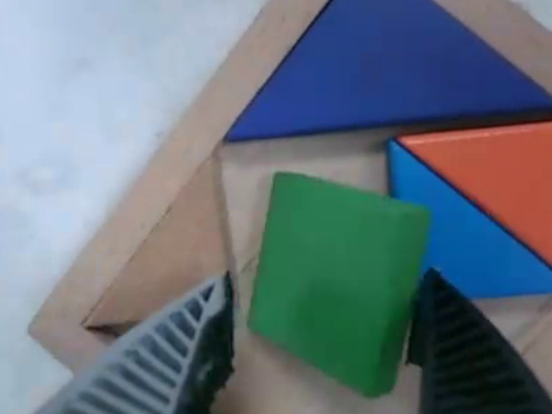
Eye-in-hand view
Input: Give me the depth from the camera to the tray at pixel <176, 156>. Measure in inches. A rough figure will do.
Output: 5 inches, roughly.
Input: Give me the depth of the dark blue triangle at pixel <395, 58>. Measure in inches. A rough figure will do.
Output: 5 inches, roughly.
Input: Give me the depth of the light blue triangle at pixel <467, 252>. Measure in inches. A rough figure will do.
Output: 5 inches, roughly.
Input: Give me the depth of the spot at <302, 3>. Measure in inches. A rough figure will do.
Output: 5 inches, roughly.
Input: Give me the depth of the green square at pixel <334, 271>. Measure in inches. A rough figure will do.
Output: 5 inches, roughly.
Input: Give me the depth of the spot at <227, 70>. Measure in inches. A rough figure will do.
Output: 5 inches, roughly.
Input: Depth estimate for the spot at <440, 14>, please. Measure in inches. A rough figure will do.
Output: 5 inches from the camera.
